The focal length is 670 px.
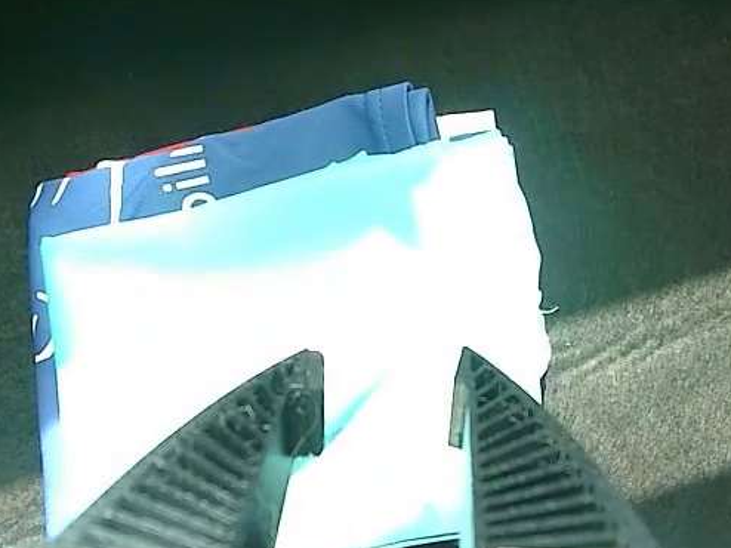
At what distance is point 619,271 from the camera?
0.32m

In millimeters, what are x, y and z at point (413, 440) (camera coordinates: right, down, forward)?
(16, 57, 231)

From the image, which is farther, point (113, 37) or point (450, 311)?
point (113, 37)

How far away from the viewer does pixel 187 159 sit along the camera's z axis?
254 mm

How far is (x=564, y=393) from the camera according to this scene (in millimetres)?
309

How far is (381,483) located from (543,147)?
0.19m

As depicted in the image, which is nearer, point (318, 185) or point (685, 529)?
point (318, 185)

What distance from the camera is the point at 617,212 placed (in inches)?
12.95

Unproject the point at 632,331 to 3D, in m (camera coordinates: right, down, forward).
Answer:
(0.124, 0.026, 0.318)

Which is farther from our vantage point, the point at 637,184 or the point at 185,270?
the point at 637,184

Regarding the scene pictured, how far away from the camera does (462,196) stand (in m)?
0.23

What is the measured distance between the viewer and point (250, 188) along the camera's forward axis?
24.4 cm

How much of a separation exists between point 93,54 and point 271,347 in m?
0.18

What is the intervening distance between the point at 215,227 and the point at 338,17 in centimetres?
15.5

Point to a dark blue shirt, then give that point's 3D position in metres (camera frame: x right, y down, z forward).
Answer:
(246, 157), at (-0.044, -0.043, 0.249)

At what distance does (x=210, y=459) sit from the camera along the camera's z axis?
3.89 inches

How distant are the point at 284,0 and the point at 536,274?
19.3 cm

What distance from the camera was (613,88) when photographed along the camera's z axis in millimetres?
342

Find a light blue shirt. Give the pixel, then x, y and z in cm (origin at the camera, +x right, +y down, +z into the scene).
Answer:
[289,291], at (-2.7, 0.6, 23.3)
